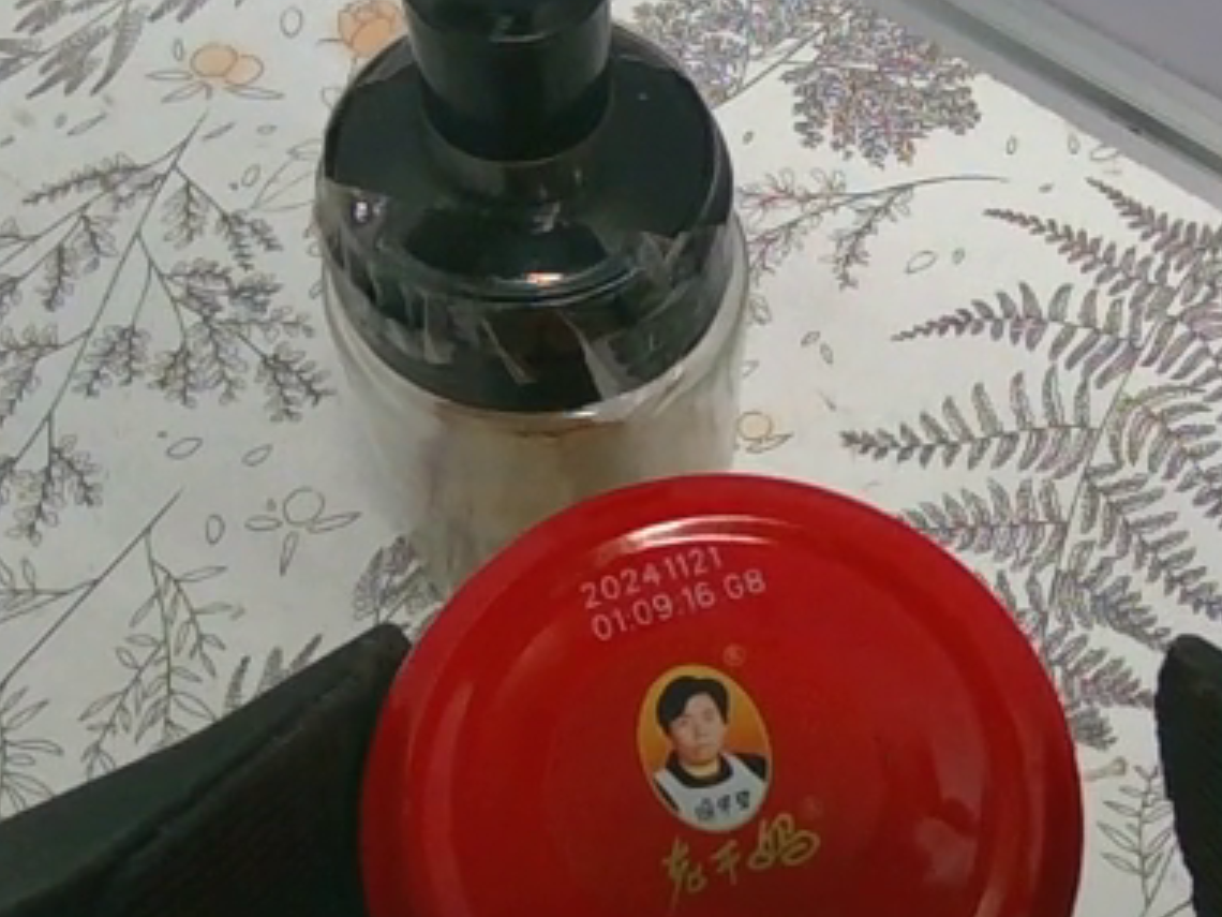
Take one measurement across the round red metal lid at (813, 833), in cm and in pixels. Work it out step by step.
Actual size ≈ 6.4 cm
Edges: (364, 833), (1078, 833)
Size in pixels = 1078 - 364 = 714 px
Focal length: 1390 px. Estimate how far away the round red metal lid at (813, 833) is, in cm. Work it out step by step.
Distance = focal length × actual size / size in pixels = 1390 × 6.4 / 714 = 12.5 cm
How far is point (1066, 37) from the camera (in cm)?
38.2
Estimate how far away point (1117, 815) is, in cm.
26.4
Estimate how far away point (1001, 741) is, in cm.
12.7
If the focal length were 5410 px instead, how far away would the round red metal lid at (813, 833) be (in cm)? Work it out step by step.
Distance = focal length × actual size / size in pixels = 5410 × 6.4 / 714 = 48.5 cm
